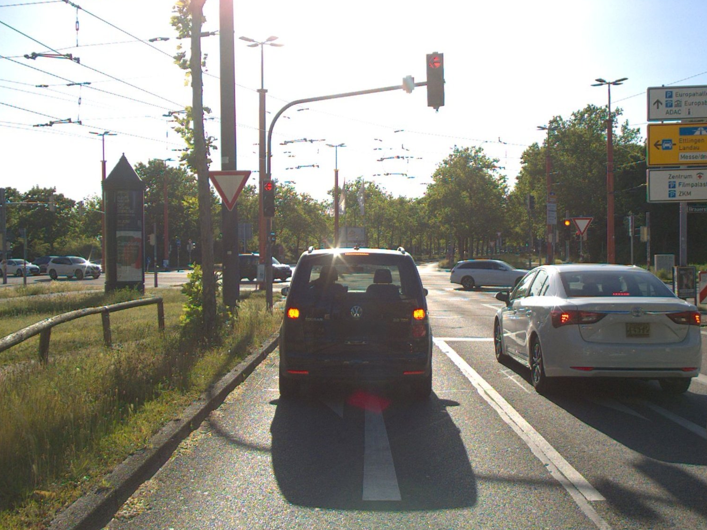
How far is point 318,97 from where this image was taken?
17.6m

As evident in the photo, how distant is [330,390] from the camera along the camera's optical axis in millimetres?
8766

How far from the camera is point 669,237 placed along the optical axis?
7270 cm

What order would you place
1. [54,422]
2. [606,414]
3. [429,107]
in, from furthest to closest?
1. [429,107]
2. [606,414]
3. [54,422]

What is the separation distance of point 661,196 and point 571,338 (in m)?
15.8

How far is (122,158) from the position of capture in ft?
99.9

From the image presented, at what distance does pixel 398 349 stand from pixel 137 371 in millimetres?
2631

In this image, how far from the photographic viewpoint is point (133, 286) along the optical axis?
1178 inches

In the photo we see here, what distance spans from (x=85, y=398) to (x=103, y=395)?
2.34 ft

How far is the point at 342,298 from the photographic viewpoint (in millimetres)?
9709

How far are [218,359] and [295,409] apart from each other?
106 inches

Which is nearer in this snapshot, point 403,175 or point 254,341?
point 254,341

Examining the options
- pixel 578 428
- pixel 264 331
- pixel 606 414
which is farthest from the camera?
pixel 264 331

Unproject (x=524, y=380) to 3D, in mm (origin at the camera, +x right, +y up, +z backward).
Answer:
(2192, -1409, -9709)

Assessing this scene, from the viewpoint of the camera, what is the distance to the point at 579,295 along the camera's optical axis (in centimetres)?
860

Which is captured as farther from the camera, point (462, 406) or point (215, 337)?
point (215, 337)

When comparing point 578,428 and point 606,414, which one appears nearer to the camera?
point 578,428

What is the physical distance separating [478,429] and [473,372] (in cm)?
340

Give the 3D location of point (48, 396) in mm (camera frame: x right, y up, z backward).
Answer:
(-2589, -1061, -6481)

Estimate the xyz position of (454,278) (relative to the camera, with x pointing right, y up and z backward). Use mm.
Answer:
(5482, -679, -40932)

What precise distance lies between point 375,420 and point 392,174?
2928cm

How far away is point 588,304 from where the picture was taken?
8203mm

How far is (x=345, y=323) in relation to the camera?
26.4 ft
